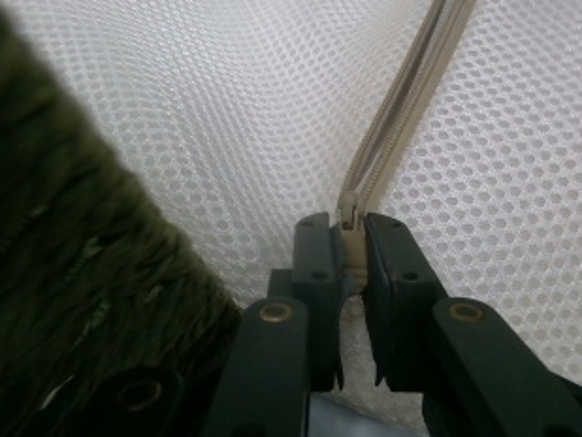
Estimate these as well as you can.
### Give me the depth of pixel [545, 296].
Approximately 93 mm.

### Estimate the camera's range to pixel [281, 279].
Approximately 87 mm.

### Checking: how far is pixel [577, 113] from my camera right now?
Approximately 113 mm.

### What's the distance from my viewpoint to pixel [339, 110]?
Approximately 138 mm.

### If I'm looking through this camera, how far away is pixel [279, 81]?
Approximately 157 mm.

